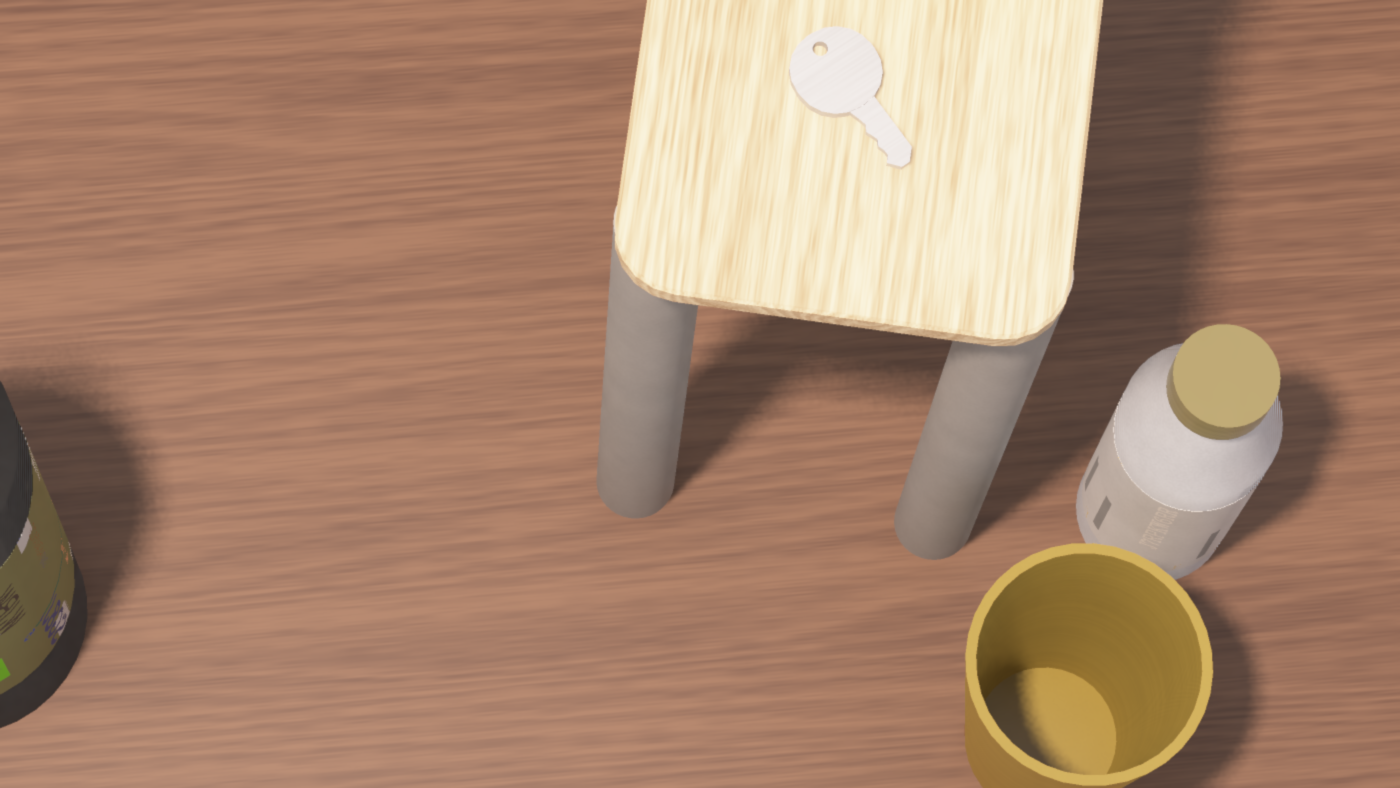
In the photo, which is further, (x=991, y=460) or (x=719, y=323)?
(x=719, y=323)

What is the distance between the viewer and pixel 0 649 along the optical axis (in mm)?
1190

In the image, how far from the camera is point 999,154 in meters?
1.068

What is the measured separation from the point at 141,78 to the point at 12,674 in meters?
0.214

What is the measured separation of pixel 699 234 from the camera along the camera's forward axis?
1058 mm

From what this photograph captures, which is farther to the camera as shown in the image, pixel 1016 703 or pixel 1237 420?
pixel 1016 703

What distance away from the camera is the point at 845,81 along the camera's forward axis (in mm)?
1068

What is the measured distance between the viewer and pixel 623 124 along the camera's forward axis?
1332 mm

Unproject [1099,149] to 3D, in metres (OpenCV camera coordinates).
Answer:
(0.128, -0.078, 1.336)

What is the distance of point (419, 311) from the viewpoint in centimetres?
131.2

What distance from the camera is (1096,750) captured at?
1.277 meters

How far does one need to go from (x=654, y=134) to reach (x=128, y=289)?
0.298 meters

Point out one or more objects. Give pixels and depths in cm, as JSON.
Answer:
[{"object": "cup", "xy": [1082, 671], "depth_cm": 127.8}]

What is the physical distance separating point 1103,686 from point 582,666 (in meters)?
0.159

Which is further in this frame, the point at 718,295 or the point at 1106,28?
the point at 1106,28

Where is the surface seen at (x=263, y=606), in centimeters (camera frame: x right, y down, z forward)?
(-13.4, 6.5, 128.3)

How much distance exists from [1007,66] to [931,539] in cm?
23.7

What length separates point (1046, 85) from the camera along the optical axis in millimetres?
1074
